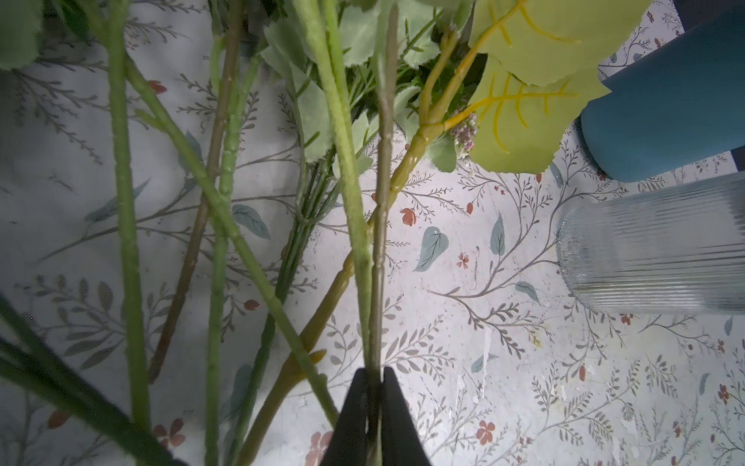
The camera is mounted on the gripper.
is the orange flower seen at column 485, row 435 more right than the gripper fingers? Yes
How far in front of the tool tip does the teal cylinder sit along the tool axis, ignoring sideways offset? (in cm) 15.4
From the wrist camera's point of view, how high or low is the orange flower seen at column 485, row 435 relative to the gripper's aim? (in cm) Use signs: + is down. +9.4
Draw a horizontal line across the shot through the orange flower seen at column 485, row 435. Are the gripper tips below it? No
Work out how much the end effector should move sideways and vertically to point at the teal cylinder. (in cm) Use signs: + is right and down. (+23.3, -7.1)
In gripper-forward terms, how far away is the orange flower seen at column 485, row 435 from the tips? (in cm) 3.2
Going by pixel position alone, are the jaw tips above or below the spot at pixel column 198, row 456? Above
